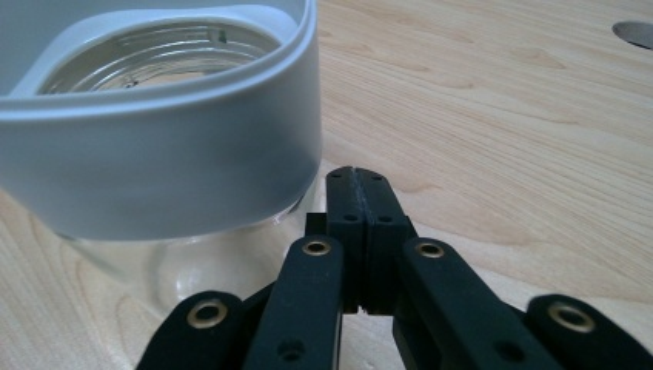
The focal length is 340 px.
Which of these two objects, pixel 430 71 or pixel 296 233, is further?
pixel 430 71

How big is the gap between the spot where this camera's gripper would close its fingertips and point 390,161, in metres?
0.09

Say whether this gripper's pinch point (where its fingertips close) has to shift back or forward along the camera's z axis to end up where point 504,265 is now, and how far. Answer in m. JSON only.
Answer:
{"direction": "forward", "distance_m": 0.040}

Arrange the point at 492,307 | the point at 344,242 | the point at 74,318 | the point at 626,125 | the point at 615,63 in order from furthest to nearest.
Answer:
the point at 615,63 > the point at 626,125 > the point at 74,318 > the point at 344,242 > the point at 492,307

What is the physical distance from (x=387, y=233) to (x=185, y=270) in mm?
103

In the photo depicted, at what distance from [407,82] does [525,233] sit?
0.13 meters

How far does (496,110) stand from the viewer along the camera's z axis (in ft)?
0.72

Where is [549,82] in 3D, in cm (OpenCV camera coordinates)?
(16.1, -7.4, 23.9)

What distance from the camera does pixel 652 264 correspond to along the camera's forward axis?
15.4 cm

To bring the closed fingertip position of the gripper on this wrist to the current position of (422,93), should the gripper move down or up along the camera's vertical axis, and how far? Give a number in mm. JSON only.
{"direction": "up", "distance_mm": 70}

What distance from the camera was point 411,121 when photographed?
0.698 ft

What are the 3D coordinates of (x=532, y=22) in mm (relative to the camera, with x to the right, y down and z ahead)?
(183, -144, 294)

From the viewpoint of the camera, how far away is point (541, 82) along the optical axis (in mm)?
239

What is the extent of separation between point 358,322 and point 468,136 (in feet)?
0.43

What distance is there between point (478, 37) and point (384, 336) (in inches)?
10.05

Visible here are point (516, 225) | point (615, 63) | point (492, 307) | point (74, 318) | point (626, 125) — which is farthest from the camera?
point (615, 63)

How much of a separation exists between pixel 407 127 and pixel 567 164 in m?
0.09

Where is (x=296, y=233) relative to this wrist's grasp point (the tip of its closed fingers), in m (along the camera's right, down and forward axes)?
(-0.023, 0.017, 0.052)

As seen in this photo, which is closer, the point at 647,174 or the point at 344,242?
the point at 344,242

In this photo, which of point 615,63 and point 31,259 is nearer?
point 31,259

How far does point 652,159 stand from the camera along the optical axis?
7.64 inches

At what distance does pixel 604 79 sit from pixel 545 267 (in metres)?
0.18

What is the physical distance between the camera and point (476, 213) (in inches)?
6.70

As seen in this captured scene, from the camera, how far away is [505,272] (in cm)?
15.1

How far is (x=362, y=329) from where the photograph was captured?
0.14m

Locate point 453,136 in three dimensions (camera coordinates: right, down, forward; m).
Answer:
(0.078, -0.029, 0.205)

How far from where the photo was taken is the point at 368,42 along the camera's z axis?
27.1 centimetres
